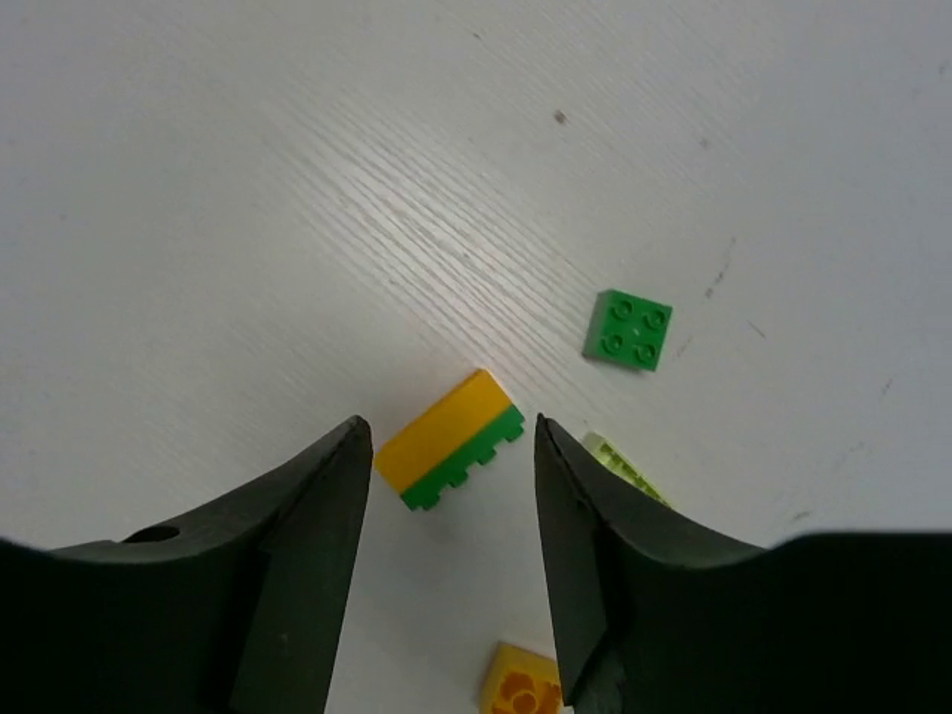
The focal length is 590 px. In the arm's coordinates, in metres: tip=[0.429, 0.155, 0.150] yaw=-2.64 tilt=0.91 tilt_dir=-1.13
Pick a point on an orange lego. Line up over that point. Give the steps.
Orange lego: pixel (521, 686)
Spot straight below the gripper: (444, 409)
Gap right in the picture ≈ 0.037 m
Gap up in the picture ≈ -0.128 m
Picture right, in the arm's axes = (cos(yaw), sin(yaw)) = (cos(-2.64), sin(-2.64)) = (-0.877, -0.481)
Picture up, in the arm's axes = (-sin(yaw), cos(yaw)) = (0.481, -0.877)
Move = gap right × picture right + gap up × picture up = 0.037 × (-0.877, -0.481) + (-0.128) × (0.481, -0.877) = (-0.094, 0.094) m
Goal = tip + move = (0.429, 0.155) + (-0.094, 0.094) = (0.335, 0.249) m
Distance to move = √((-0.094)² + 0.094²) = 0.133 m
Lined up to begin with (within 0.02 m)? 0.133 ≥ 0.02, so no
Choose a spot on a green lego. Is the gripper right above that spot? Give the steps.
Green lego: pixel (632, 329)
Spot straight below the gripper: (444, 409)
Gap right in the picture ≈ 0.086 m
Gap up in the picture ≈ 0.037 m
Picture right, in the arm's axes = (cos(yaw), sin(yaw)) = (cos(-2.64), sin(-2.64)) = (-0.877, -0.481)
Picture up, in the arm's axes = (-sin(yaw), cos(yaw)) = (0.481, -0.877)
Move = gap right × picture right + gap up × picture up = 0.086 × (-0.877, -0.481) + 0.037 × (0.481, -0.877) = (-0.058, -0.074) m
Goal = tip + move = (0.429, 0.155) + (-0.058, -0.074) = (0.371, 0.081) m
Distance to move = √((-0.058)² + (-0.074)²) = 0.094 m
Lined up (within 0.02 m)? 0.094 ≥ 0.02, so no
